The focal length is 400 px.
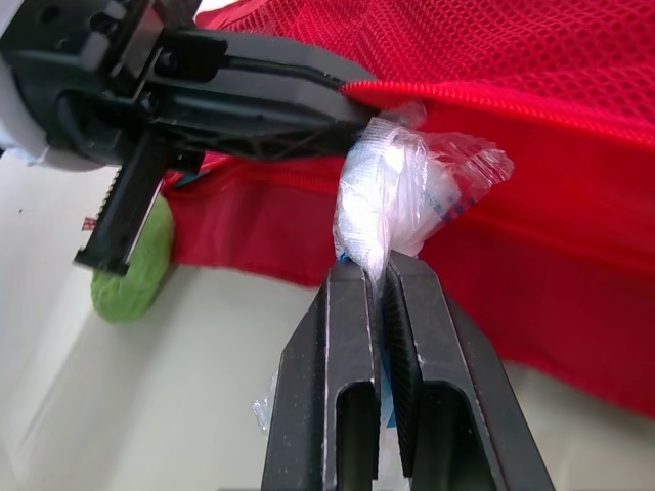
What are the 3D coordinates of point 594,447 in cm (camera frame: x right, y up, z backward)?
(6.9, -5.4, -10.1)

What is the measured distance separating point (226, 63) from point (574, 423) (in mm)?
137

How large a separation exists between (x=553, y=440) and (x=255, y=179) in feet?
0.531

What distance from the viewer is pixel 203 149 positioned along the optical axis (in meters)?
0.132

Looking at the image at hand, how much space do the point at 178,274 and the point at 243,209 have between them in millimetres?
58

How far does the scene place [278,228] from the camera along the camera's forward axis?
18.7cm

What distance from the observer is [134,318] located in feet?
0.746

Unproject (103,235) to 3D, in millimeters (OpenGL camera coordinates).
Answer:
(-72, 2, -125)

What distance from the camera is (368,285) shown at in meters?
0.076

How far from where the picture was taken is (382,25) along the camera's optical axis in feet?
0.538

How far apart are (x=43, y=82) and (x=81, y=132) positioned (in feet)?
0.052

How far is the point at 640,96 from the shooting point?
10.0cm

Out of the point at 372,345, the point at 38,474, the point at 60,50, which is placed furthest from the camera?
the point at 38,474

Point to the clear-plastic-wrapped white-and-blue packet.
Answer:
[409, 184]

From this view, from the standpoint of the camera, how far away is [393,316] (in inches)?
2.83

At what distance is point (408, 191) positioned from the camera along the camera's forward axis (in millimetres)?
96

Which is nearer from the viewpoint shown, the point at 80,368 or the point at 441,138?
the point at 441,138

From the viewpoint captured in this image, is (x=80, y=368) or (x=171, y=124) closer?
(x=171, y=124)
